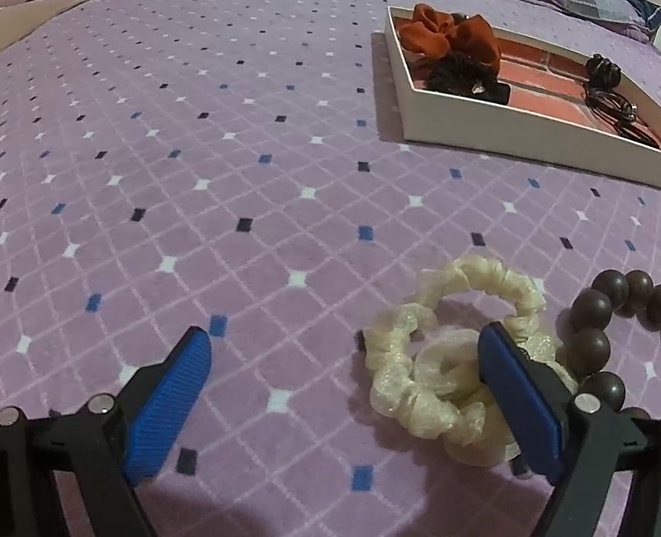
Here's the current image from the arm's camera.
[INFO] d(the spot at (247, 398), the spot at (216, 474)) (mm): 28
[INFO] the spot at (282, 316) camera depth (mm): 133
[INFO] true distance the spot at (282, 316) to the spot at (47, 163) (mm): 192
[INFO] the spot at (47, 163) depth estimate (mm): 182
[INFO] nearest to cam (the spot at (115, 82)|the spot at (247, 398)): spot at (247, 398)
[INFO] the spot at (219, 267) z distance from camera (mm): 144
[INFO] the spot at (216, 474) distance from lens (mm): 95
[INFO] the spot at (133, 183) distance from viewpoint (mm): 174
